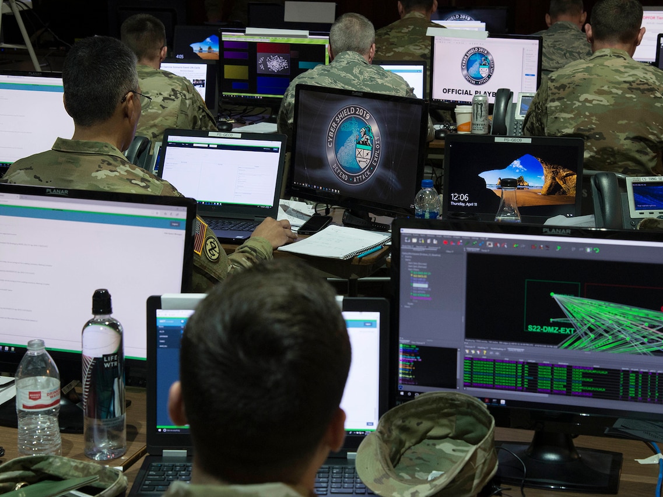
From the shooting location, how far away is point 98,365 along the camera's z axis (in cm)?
140

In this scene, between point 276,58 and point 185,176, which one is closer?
point 185,176

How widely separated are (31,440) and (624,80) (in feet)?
9.46

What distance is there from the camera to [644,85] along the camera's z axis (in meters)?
3.36

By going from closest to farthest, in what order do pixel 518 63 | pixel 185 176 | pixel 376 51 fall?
pixel 185 176
pixel 518 63
pixel 376 51

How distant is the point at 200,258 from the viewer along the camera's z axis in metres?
1.65

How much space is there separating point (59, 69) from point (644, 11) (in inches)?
248

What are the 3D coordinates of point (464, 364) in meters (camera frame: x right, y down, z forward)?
(0.23, 0.20, 1.36)

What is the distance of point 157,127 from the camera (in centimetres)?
387

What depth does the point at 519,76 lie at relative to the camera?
4.91 meters

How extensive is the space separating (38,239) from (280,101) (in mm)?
3750

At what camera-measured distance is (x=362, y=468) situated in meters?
1.19

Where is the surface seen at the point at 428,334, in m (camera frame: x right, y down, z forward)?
(0.17, 0.15, 1.36)

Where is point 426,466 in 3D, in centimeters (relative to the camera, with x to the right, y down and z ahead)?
(15, 35, 124)

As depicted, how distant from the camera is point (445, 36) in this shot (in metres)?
4.94

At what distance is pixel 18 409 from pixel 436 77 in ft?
13.4

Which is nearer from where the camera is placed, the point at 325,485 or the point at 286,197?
the point at 325,485

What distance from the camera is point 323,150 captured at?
2993mm

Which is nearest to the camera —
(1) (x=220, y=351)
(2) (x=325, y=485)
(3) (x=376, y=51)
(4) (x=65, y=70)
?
(1) (x=220, y=351)

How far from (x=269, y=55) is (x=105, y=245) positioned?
382 cm

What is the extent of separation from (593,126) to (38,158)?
2.39 meters

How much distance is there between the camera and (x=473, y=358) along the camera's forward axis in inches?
53.4

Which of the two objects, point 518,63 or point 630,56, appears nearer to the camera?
point 630,56
